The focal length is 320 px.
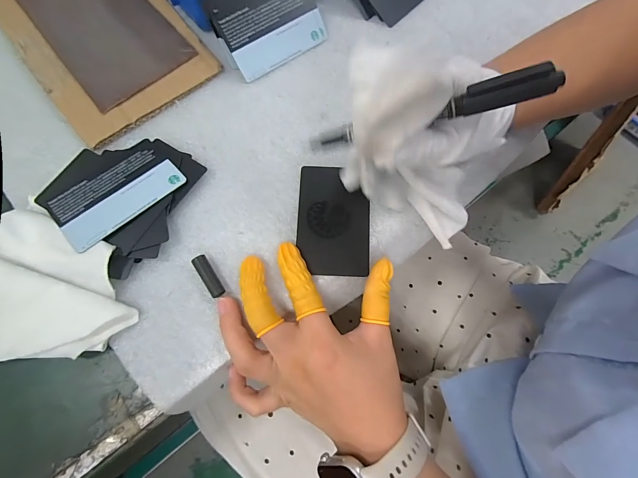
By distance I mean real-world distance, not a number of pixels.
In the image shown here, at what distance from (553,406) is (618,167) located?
135.6 centimetres

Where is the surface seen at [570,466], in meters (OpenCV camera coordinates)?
(0.130, 0.117, 0.163)

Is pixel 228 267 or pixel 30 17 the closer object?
pixel 228 267

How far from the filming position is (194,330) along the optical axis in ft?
0.691

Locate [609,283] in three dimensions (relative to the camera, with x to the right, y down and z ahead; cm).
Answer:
(18.8, 2.9, 20.4)

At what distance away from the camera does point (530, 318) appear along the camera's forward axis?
311 millimetres

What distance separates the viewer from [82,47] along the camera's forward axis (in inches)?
10.61

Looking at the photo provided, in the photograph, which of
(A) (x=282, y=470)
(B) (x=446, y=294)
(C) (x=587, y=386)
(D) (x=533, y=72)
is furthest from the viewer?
(B) (x=446, y=294)

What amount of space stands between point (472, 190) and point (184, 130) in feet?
0.799

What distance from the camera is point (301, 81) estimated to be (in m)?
0.282

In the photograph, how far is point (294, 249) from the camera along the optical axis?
225mm

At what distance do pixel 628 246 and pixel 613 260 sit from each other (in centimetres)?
1.1

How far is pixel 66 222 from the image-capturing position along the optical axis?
217 mm

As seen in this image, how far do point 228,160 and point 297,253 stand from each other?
98 mm

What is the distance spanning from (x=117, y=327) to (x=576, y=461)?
270 mm

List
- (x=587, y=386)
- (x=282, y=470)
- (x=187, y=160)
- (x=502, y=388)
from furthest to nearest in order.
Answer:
(x=282, y=470) > (x=502, y=388) > (x=187, y=160) > (x=587, y=386)

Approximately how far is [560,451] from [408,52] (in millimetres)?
314

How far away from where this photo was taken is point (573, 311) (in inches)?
8.39

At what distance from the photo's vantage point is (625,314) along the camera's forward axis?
7.43 inches

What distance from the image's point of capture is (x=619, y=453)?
0.480 feet

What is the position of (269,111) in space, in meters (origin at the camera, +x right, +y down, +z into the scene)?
(-0.042, -0.110, 0.272)

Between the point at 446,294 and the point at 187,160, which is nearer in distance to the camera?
the point at 187,160

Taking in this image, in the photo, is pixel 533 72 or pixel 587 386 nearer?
pixel 533 72
